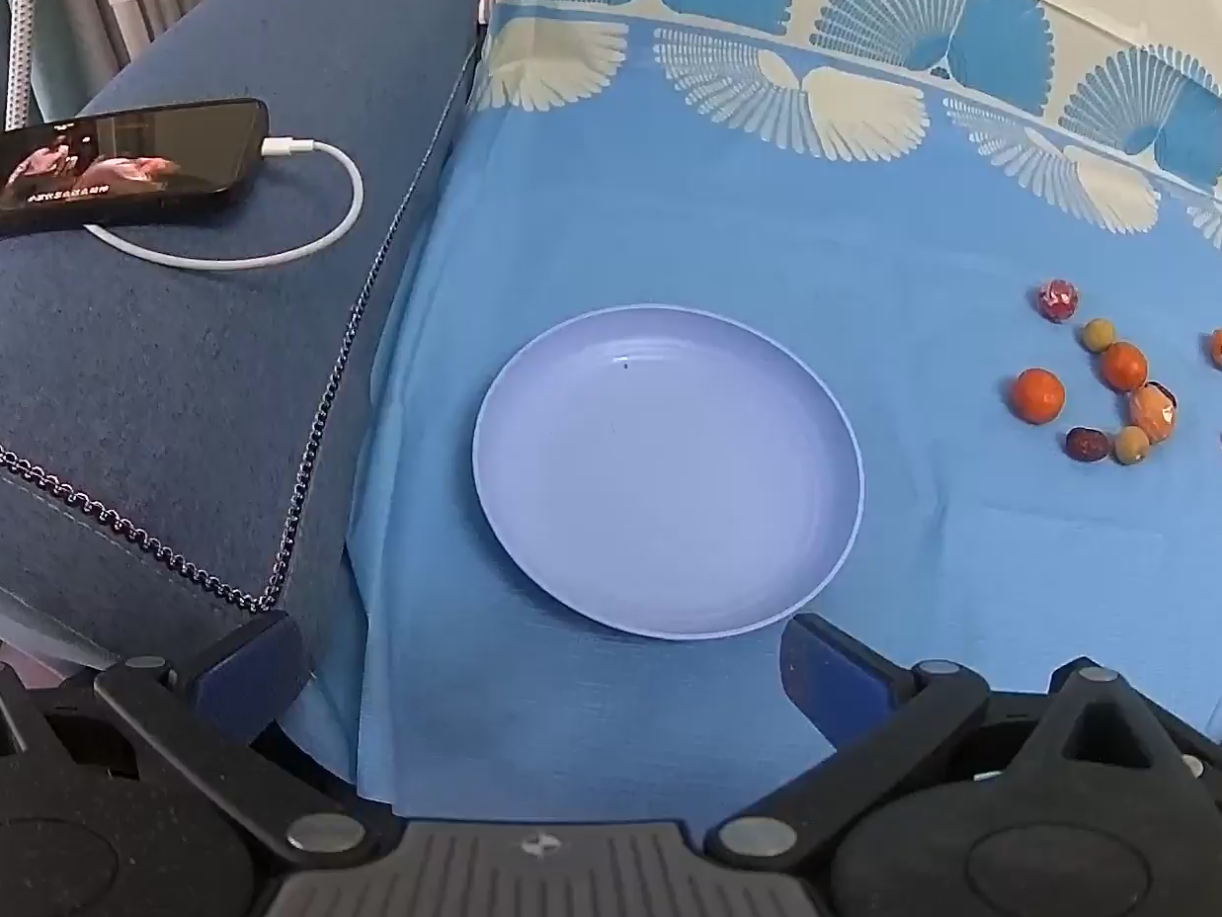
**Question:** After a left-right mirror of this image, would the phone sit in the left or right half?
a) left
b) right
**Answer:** b)

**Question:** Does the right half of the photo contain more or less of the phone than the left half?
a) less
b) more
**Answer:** a)

